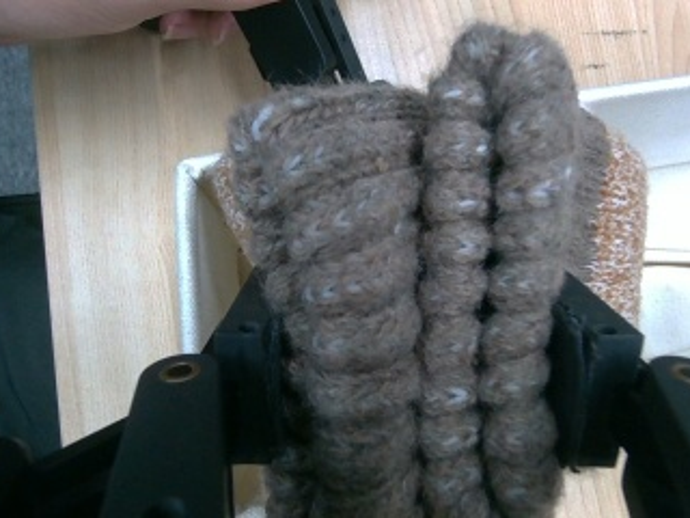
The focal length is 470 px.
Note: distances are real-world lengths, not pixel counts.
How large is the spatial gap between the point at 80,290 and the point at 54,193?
0.158 ft

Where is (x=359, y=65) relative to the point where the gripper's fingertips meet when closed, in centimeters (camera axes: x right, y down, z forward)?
(-0.7, -8.8, 8.0)

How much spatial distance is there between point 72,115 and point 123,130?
26 mm

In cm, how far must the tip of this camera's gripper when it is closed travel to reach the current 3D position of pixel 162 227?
15.2

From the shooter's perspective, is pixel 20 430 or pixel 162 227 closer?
pixel 162 227

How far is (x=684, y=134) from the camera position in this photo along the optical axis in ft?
0.65

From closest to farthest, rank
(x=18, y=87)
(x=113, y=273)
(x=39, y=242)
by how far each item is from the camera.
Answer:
(x=113, y=273) → (x=39, y=242) → (x=18, y=87)

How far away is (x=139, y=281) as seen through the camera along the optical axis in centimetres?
22.1

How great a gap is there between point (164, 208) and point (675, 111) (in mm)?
218

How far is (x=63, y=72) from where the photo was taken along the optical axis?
0.765 ft

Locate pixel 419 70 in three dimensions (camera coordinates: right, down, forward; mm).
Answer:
(40, -101, 249)

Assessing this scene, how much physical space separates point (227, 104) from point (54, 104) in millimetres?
82

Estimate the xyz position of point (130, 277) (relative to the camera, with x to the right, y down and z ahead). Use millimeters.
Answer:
(-99, 9, 221)

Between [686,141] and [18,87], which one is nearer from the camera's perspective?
[686,141]

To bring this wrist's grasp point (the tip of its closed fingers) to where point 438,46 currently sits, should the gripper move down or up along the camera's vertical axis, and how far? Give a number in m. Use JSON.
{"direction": "up", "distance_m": 0.124}

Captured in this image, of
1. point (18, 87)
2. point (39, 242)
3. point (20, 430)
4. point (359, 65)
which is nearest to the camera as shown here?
point (359, 65)

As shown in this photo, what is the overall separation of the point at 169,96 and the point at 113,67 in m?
0.03

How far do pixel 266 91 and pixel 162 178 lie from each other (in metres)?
0.07

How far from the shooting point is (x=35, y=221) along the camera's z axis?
12.88 inches

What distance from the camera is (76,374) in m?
0.21

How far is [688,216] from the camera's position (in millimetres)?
237

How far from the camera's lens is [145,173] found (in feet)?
0.75

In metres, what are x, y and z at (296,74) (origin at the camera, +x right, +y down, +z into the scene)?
(-0.019, -0.073, 0.187)

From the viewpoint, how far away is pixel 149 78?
0.24m

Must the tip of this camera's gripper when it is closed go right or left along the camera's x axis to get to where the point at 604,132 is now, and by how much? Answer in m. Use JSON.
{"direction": "right", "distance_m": 0.045}

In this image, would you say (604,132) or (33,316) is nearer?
(604,132)

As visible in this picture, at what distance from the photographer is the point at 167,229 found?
22.4cm
